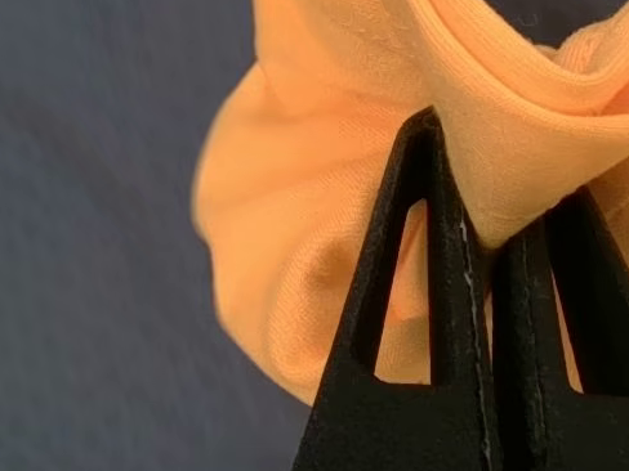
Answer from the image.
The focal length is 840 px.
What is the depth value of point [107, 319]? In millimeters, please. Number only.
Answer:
187
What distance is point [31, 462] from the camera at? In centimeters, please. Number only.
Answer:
19.4
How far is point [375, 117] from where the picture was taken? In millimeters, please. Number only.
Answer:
136
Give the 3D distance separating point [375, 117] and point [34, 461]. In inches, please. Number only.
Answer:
4.5
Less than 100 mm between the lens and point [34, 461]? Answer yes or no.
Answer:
No.
